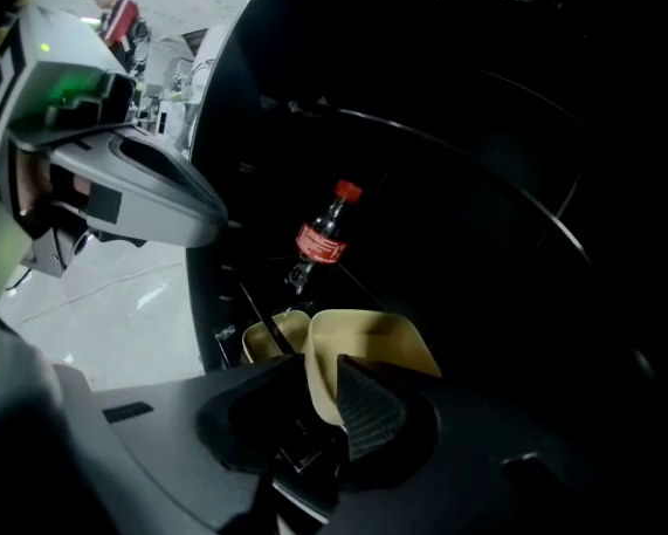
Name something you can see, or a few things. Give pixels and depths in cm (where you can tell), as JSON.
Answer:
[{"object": "red-capped cola bottle", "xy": [322, 239], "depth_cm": 18.7}, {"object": "mini fridge", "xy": [496, 189]}, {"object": "beige container", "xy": [374, 333]}]

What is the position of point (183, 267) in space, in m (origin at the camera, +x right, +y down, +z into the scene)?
(-0.657, -0.006, 0.624)

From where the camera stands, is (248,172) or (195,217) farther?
(248,172)

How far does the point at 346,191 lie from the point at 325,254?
7.2 cm

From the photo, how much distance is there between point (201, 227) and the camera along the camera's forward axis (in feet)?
0.257

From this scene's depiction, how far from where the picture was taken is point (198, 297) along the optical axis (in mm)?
214

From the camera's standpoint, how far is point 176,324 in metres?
0.455

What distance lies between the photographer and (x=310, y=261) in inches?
8.31

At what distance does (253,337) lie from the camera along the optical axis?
0.305 meters

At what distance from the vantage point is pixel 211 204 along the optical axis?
0.089 metres

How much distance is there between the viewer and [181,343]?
42.6cm

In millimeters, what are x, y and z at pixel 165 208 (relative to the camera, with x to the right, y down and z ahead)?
(-77, -28, 60)

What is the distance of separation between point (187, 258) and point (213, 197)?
0.440 ft

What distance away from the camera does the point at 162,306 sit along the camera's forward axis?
0.464 m

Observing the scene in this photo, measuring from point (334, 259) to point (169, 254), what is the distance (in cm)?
86.3

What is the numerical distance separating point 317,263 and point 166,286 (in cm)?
70.7
